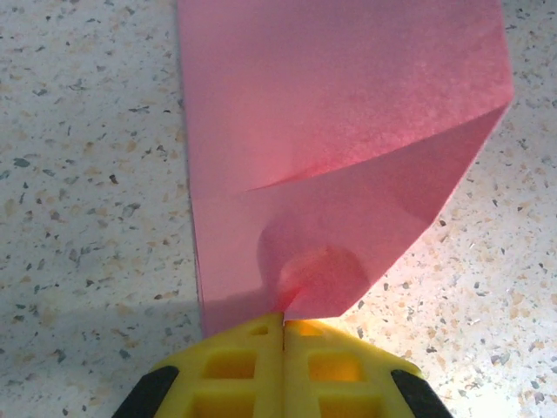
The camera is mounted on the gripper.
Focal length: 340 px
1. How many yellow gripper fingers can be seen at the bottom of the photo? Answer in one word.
Two
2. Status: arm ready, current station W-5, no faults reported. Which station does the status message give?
Station W-5
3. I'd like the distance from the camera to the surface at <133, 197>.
10.7 cm, roughly.
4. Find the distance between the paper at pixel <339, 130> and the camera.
Close to 12.0 cm.
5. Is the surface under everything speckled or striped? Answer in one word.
Speckled
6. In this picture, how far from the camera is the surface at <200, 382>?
About 6.0 cm from the camera.
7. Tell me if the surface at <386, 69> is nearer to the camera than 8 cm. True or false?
false
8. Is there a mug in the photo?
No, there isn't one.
